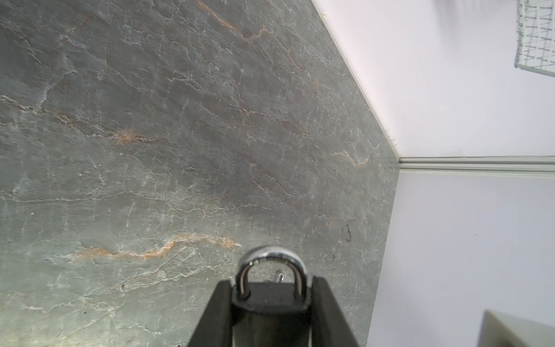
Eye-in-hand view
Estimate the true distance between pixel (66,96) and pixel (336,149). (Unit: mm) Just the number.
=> 426
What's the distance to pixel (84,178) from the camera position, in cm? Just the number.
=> 19.5
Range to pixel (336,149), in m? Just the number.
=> 0.489
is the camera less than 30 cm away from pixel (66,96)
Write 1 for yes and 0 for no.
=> 1
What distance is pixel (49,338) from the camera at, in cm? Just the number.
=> 18.5
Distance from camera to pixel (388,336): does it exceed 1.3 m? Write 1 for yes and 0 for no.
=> 0
